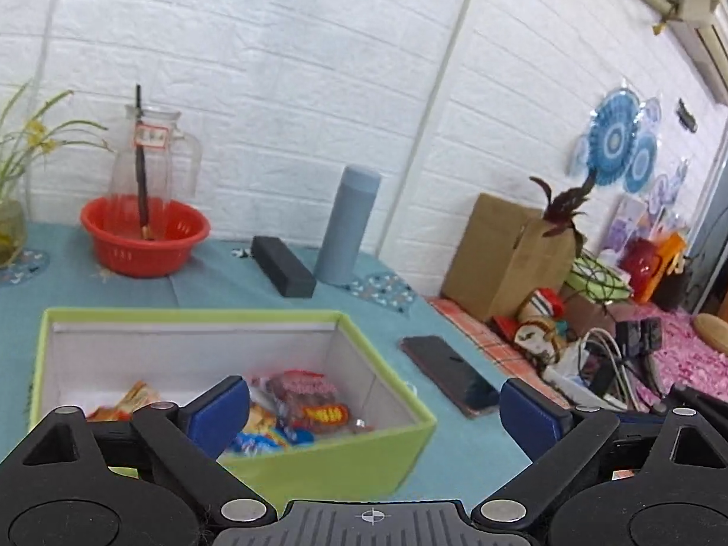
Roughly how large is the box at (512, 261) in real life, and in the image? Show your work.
Physical size ~ 26.3 cm
Edges: (488, 320), (534, 208)
Apparent size = sqrt((534 - 488)**2 + (320 - 208)**2) = 121 px
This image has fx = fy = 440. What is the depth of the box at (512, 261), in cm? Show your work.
Distance from the camera = focal length * physical size / apparent size = 440 * 26.3 / 121 = 95.6 cm
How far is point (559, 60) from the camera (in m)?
0.896
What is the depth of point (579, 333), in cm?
88.5
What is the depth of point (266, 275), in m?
0.659
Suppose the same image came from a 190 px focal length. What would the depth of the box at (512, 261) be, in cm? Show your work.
Distance from the camera = focal length * physical size / apparent size = 190 * 26.3 / 121 = 41.3 cm
